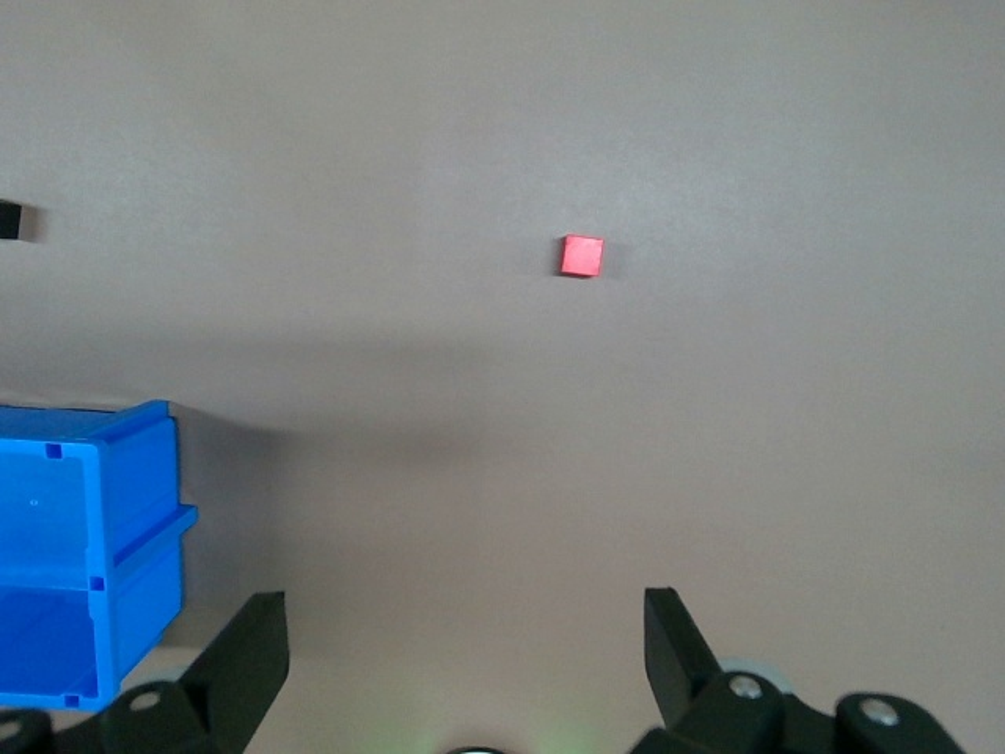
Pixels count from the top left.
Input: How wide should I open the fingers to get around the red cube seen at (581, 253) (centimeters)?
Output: 4 centimeters
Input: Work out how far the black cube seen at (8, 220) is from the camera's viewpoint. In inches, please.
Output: 23 inches
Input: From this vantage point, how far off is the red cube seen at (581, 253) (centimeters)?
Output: 56 centimeters
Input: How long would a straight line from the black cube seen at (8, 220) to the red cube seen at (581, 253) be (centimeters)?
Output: 56 centimeters
